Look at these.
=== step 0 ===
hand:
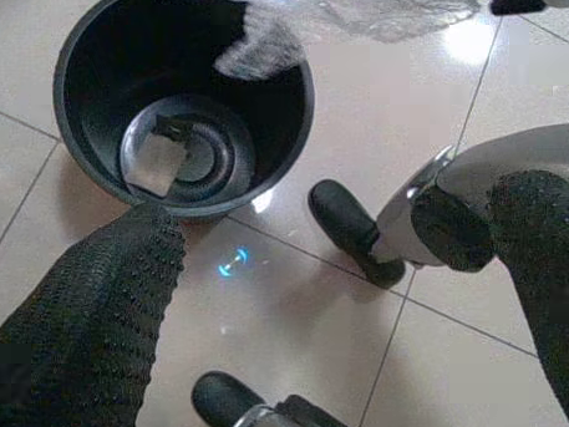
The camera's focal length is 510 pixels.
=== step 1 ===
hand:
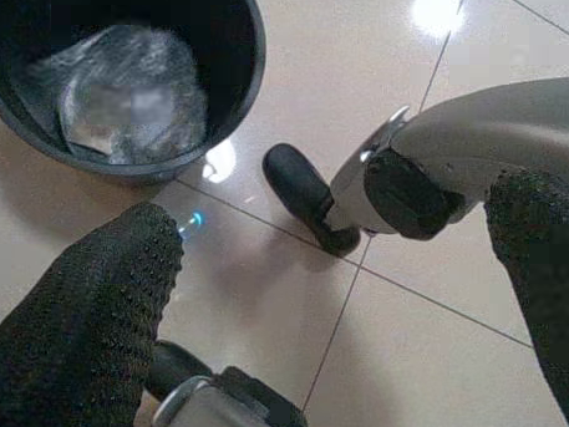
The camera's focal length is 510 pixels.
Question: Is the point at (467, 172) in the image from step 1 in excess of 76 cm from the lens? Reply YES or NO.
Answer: NO

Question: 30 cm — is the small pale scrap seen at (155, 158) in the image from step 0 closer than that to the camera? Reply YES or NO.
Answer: NO

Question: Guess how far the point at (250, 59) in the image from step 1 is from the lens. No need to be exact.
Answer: The camera is 49 cm from the point at (250, 59) in the image from step 1.

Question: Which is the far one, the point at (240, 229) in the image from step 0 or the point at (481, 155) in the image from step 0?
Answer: the point at (240, 229) in the image from step 0

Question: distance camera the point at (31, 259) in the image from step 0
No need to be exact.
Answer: Its depth is about 65 cm.

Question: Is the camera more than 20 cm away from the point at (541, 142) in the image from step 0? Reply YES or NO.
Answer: YES

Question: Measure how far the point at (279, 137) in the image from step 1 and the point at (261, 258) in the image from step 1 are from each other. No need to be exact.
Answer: Looks like 17 cm.

